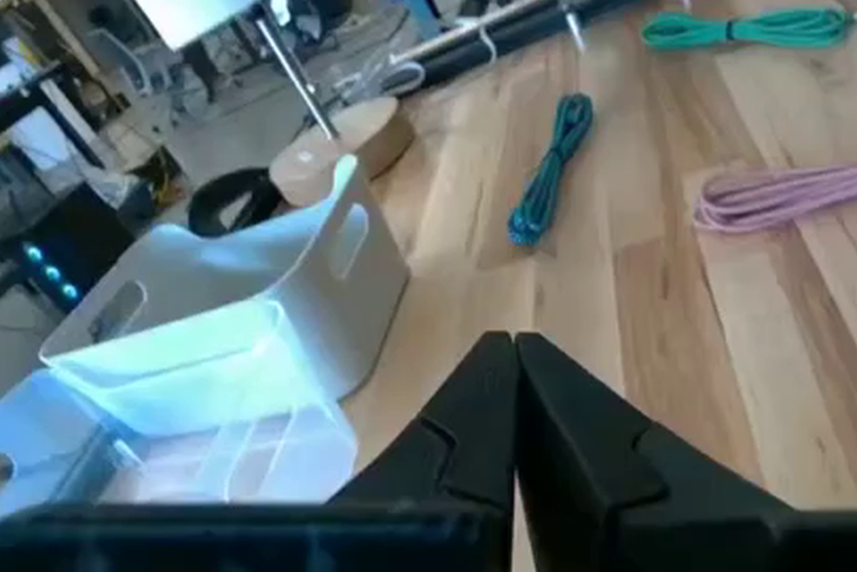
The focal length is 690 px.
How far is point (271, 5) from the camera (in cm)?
56.5
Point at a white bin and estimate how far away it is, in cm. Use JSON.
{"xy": [227, 314], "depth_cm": 32.8}
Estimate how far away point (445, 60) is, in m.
0.74
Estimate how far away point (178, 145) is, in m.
5.02
